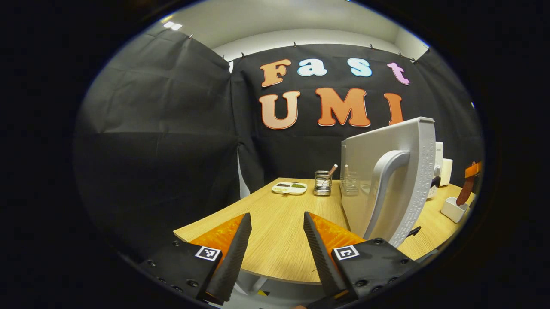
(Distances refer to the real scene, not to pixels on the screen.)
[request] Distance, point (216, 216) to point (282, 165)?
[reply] 0.714 meters
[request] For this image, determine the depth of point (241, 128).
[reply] 1.049 meters
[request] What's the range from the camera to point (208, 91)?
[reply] 0.784 meters
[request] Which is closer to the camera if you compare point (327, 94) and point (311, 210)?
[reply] point (311, 210)
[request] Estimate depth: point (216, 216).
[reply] 0.337 meters
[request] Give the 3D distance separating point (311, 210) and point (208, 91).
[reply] 0.997 meters
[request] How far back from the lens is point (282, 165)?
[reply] 1.005 meters
